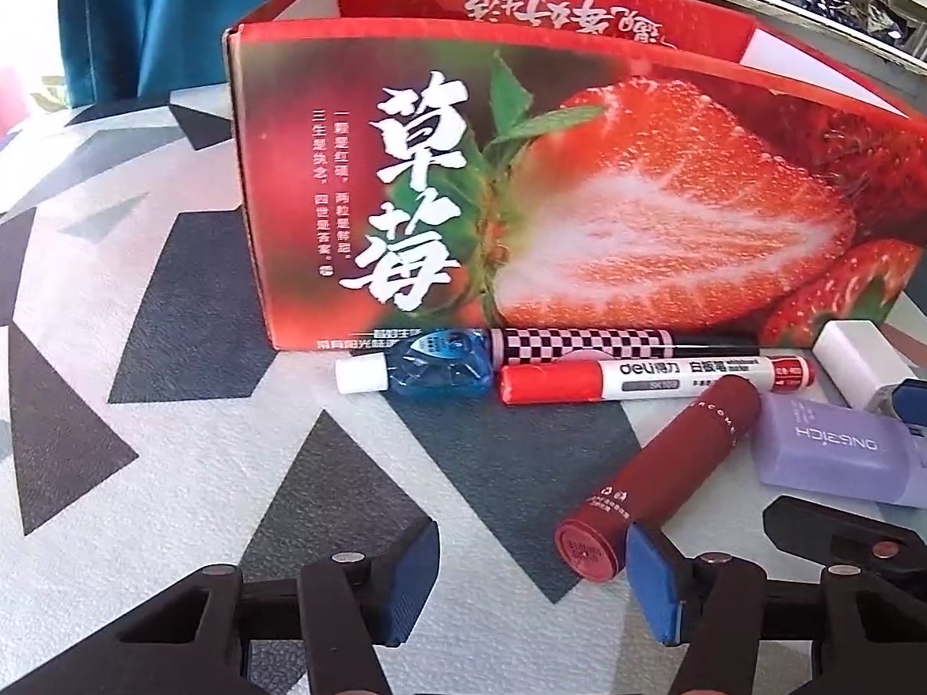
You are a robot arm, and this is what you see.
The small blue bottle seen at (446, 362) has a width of 22 mm.
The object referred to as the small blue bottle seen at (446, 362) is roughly 56 mm long.
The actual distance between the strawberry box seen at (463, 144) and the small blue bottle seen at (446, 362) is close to 75 mm.
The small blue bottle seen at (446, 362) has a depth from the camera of 206 mm.
